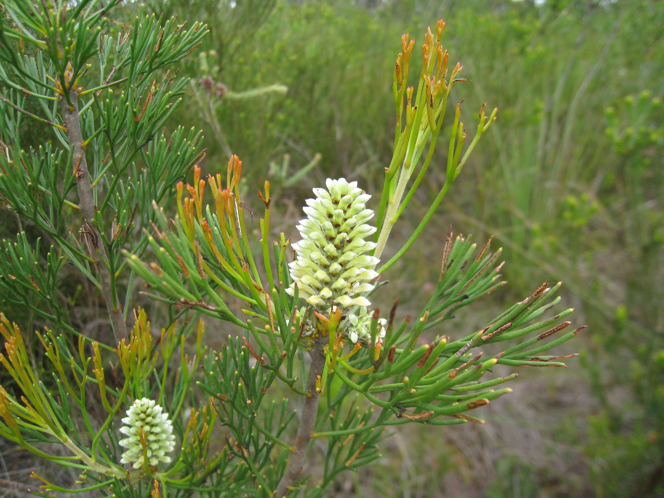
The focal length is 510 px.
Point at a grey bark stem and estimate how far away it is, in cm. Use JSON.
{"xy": [90, 210], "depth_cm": 15.0}
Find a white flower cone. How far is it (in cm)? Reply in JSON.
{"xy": [336, 255], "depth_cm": 12.9}
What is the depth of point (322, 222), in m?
0.129
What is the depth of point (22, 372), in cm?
12.7
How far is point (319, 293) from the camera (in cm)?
13.0
